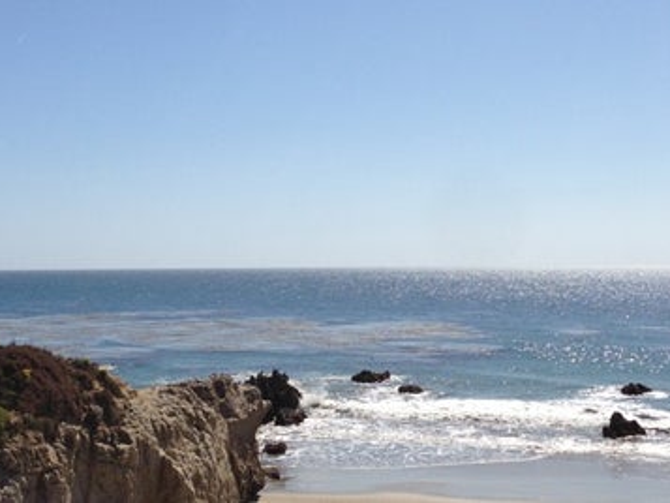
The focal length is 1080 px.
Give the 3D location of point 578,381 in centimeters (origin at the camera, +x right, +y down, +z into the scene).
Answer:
(1221, 653, 5358)

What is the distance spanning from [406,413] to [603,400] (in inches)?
404

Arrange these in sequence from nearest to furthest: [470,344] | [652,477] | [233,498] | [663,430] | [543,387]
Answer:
[233,498]
[652,477]
[663,430]
[543,387]
[470,344]

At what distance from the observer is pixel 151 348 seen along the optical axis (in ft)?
227

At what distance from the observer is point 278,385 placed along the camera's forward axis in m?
42.9

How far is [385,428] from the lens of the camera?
127 feet

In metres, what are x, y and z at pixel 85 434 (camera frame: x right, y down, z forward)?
(-4.32, 3.18, 19.01)

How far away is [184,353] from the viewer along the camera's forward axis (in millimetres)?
65811

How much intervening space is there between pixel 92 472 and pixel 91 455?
0.29 m

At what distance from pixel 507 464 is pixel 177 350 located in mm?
38944

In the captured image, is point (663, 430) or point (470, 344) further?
point (470, 344)

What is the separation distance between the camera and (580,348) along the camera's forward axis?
73.0 meters

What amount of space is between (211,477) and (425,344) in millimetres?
53393

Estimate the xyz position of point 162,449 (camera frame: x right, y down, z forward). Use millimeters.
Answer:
(-3271, 3762, 20724)

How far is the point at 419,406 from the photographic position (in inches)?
1755

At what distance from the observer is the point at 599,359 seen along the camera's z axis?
65.6 m

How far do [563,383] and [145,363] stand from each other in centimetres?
2289

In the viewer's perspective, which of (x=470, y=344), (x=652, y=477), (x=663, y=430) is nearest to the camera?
(x=652, y=477)

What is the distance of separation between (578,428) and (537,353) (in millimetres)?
29903

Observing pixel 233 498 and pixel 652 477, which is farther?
pixel 652 477

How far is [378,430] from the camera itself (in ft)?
125

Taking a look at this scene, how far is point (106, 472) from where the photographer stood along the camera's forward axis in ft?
62.4

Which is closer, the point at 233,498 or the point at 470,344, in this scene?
the point at 233,498
